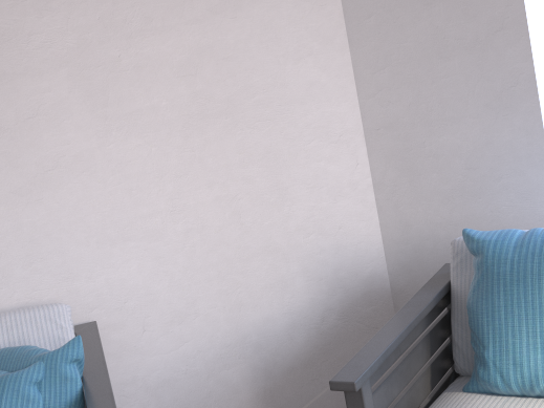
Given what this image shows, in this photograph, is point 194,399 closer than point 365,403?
No

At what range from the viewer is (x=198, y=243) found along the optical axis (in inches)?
120

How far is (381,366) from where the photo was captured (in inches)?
94.4

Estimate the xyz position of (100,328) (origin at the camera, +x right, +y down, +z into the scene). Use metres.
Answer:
(-0.55, 0.40, 2.99)

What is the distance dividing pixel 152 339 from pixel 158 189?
19.3 inches

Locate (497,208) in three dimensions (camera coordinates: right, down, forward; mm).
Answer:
(704, 11, 2960)

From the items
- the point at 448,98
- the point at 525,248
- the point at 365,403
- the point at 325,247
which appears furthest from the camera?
the point at 325,247

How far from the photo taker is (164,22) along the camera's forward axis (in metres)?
2.93

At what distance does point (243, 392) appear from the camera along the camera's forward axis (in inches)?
123

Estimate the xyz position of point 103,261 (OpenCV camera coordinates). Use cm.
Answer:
(-54, 18, 297)

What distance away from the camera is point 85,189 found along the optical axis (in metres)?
2.93

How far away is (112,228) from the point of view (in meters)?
2.96

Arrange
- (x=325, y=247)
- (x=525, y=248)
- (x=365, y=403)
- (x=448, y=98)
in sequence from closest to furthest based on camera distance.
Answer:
(x=365, y=403) → (x=525, y=248) → (x=448, y=98) → (x=325, y=247)

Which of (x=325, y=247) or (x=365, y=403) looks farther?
(x=325, y=247)

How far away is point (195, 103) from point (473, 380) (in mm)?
1204

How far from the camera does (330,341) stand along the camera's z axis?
3.19 meters

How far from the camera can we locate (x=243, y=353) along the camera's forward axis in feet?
10.2

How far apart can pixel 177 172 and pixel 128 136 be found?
197mm

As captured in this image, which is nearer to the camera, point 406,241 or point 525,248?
point 525,248

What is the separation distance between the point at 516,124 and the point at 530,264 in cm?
62

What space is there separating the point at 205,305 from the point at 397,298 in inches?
26.0

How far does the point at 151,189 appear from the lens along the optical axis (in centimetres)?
298

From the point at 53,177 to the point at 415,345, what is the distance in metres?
1.21
